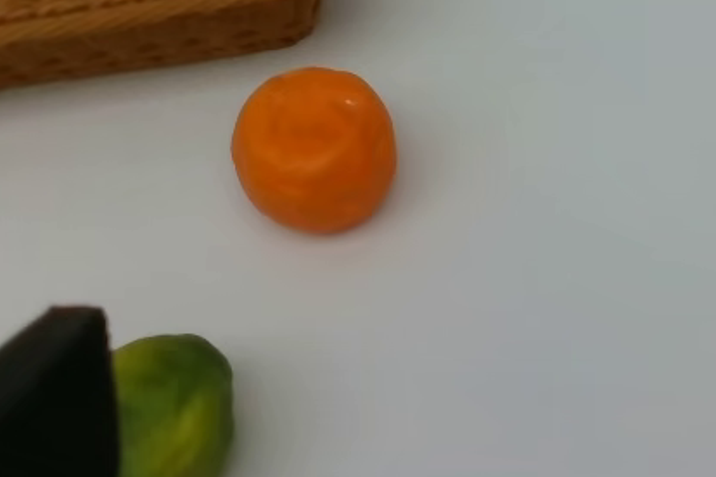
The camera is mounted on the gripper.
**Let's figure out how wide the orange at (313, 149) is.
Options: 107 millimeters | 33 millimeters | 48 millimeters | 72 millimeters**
72 millimeters

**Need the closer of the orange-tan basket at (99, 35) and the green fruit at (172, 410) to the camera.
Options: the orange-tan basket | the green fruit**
the green fruit

